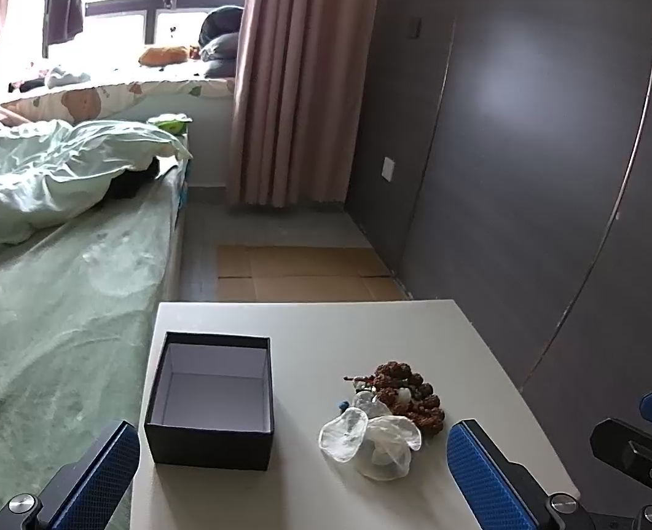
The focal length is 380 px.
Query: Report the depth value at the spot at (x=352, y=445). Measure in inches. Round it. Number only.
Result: 12
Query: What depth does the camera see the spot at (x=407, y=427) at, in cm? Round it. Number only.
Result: 31
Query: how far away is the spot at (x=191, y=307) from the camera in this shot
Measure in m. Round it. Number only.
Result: 0.46
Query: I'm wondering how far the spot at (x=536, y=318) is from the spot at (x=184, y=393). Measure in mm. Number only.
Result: 776
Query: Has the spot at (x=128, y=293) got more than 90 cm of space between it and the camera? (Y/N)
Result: N
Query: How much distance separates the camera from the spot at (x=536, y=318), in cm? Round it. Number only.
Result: 78
